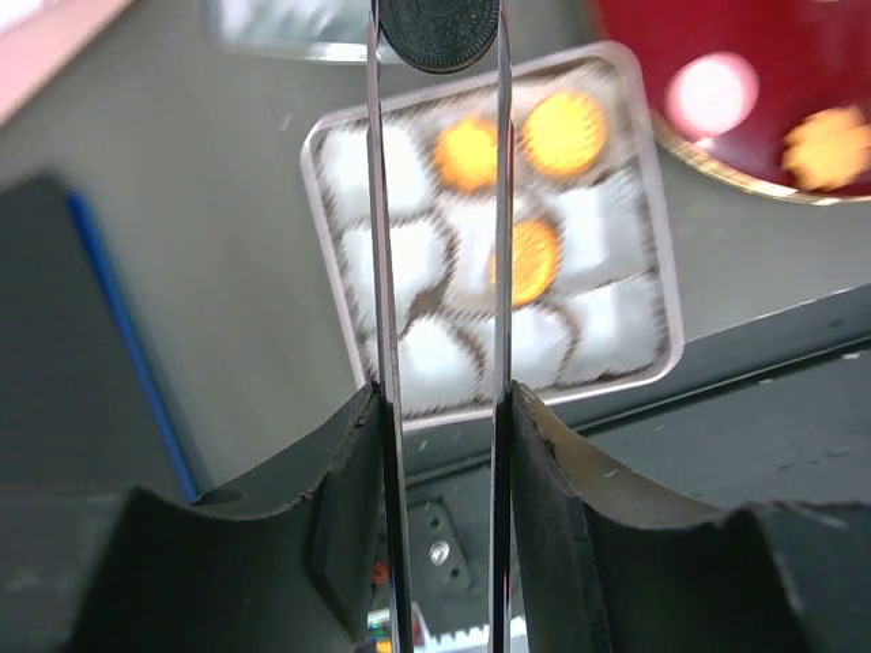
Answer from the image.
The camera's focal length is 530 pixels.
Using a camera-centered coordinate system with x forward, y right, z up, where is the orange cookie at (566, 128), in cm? (31.4, 7.4, 11.8)
